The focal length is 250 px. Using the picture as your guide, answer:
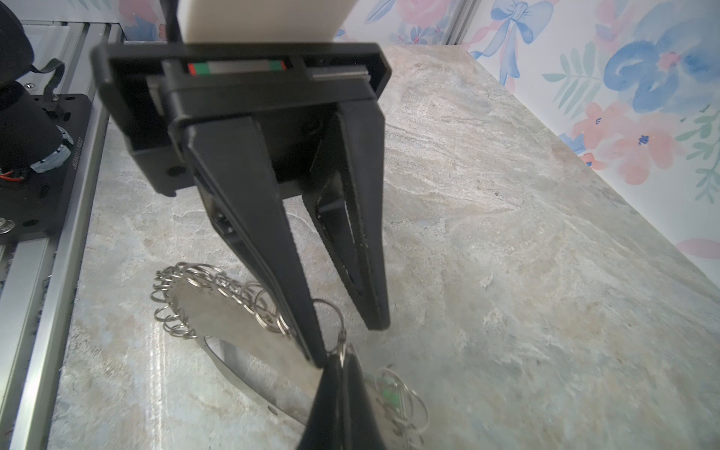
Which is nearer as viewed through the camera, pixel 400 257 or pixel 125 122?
pixel 125 122

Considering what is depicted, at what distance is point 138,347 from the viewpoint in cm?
19.8

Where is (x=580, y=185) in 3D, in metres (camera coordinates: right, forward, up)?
(0.381, 0.401, 0.059)

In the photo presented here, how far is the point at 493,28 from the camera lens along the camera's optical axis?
1.883ft

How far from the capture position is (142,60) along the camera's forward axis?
0.246ft

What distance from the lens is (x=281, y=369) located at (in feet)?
0.637

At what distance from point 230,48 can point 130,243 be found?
0.773ft

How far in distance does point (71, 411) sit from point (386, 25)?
0.760m

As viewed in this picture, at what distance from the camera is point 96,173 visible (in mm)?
285

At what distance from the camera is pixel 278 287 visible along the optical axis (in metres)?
0.081

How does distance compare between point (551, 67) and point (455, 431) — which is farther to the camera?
point (551, 67)

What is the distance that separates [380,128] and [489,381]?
24.0 cm

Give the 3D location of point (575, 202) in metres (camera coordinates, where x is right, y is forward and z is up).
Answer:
(0.350, 0.376, 0.031)

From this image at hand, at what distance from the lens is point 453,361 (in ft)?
0.752

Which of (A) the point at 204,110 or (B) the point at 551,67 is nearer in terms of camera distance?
(A) the point at 204,110

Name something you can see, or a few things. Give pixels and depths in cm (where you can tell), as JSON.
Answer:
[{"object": "flat grey oval keyring", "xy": [233, 323]}, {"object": "marbled bench", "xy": [506, 273], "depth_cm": 29.0}]

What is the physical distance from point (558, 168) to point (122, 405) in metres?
0.601

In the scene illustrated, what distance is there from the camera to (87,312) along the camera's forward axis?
205 millimetres
